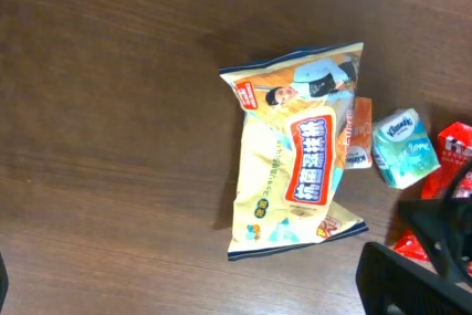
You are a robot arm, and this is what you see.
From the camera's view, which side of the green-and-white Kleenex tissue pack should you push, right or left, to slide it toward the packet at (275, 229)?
right

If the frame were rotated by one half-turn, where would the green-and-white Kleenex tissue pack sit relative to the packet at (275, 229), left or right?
left

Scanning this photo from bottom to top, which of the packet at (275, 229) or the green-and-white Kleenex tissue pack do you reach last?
the green-and-white Kleenex tissue pack

